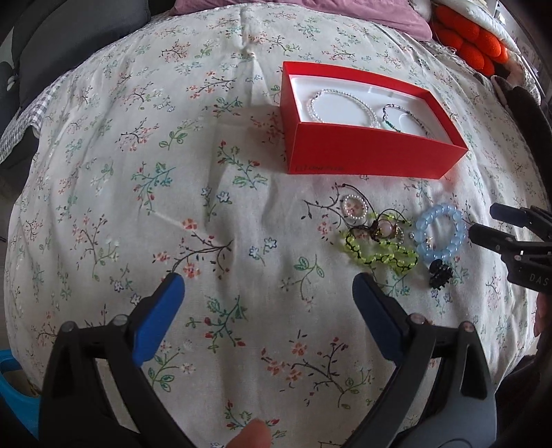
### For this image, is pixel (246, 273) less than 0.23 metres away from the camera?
yes

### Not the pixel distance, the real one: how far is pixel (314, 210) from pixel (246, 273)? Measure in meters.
0.068 metres

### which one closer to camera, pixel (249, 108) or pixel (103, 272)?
Pixel (103, 272).

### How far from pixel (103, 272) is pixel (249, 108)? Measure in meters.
It comes to 0.205 metres.

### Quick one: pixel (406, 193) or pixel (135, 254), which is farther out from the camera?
My answer is pixel (406, 193).

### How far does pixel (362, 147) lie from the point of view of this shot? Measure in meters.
Its depth is about 0.140 metres.

